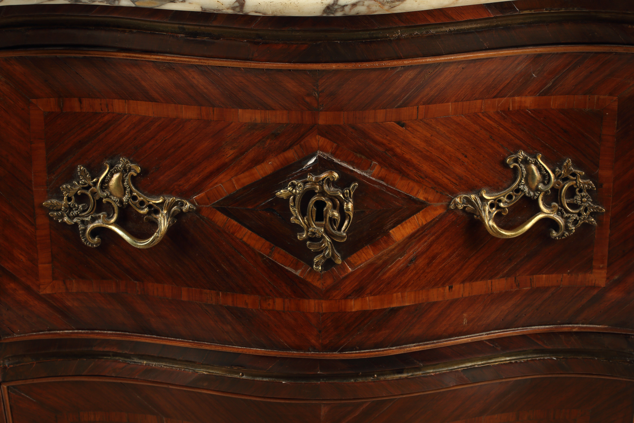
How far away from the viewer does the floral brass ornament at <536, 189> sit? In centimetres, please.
55.7 centimeters
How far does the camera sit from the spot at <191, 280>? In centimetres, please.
58.2 centimeters
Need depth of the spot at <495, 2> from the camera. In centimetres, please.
53.5 centimeters
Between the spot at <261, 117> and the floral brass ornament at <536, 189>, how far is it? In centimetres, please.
25.6 centimeters
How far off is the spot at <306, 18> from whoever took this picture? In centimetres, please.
53.1 centimeters
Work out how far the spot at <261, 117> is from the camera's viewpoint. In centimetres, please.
54.9 centimeters
